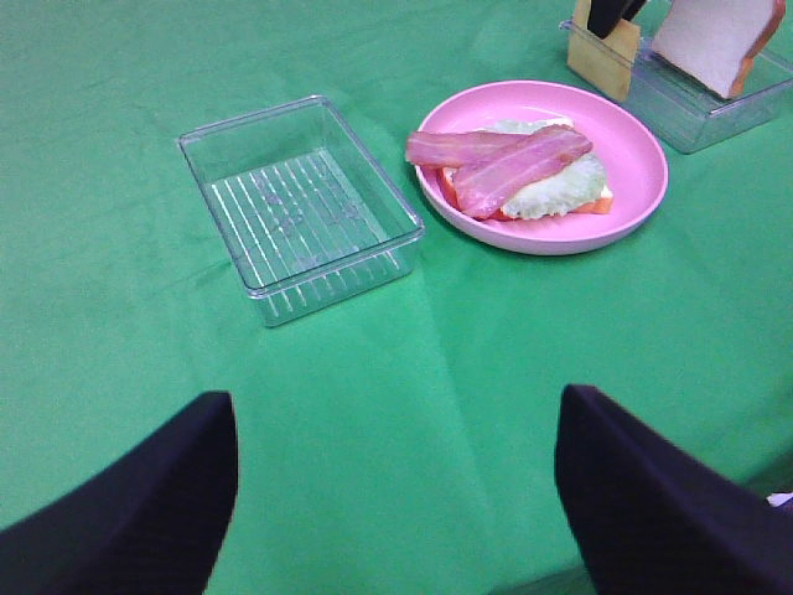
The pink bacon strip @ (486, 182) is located 39.2 cm from the end effector's fingertips.
